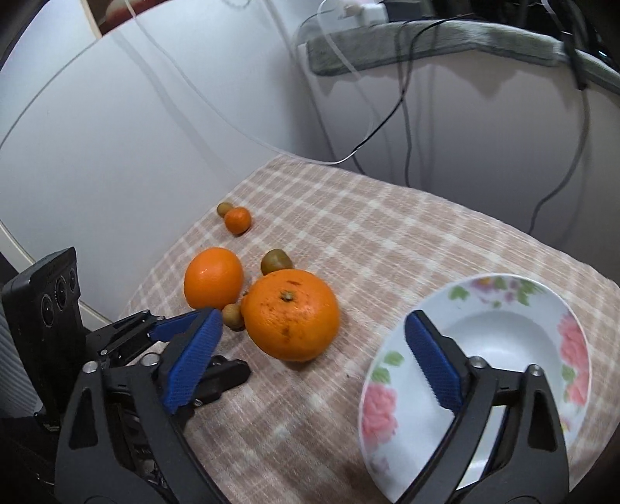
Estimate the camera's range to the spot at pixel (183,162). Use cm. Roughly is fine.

approx. 34 centimeters

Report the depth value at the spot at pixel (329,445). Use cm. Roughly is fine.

approx. 13 centimeters

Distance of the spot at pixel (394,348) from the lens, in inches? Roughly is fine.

approx. 6 inches

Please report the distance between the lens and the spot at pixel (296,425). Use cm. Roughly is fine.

approx. 15 centimeters

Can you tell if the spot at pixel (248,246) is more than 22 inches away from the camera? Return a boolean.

false

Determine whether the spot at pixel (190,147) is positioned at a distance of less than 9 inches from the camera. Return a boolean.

false

